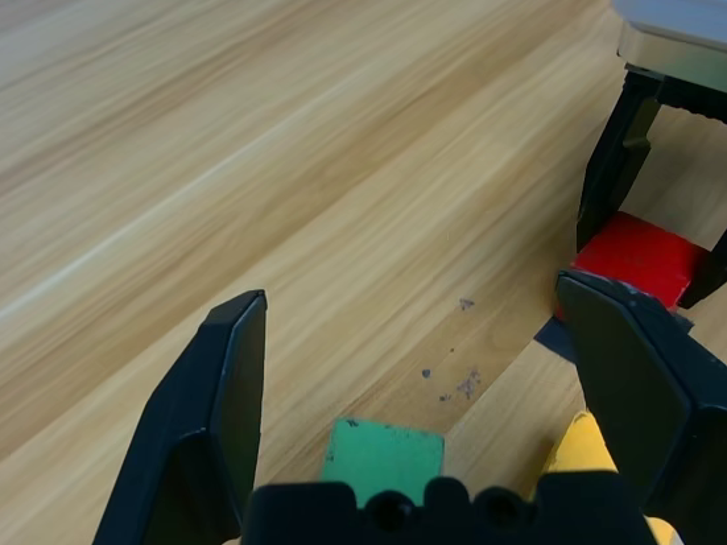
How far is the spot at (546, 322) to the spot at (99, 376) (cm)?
21.8 cm
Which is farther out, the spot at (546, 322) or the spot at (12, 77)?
the spot at (12, 77)
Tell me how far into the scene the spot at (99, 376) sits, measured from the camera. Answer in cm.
25.3 cm
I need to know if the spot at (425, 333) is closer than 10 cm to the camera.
no
